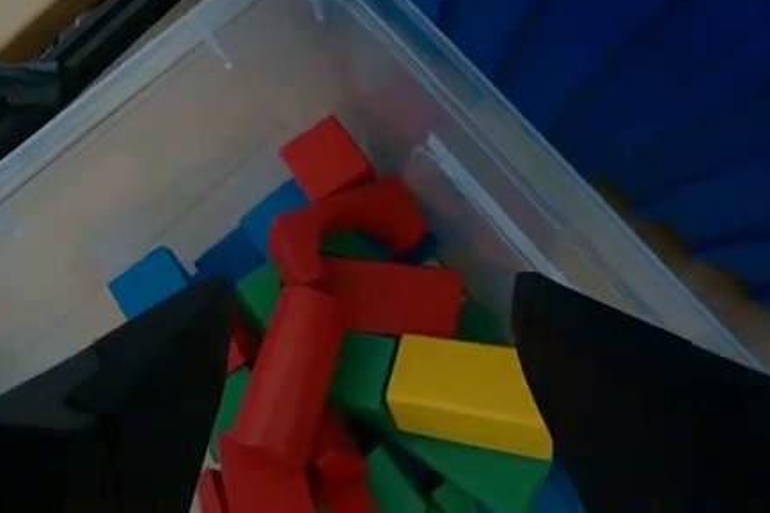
To drag the yellow brick at (458, 396) away from the red plastic block at (325, 158), should I pull it leftward in the picture? Format: JSON
Answer:
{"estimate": "no"}
To bring the yellow brick at (458, 396) into the middle of the view after focusing on the long red block at (284, 396), should I tell the operator to pan right or left? Format: JSON
Answer:
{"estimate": "right"}
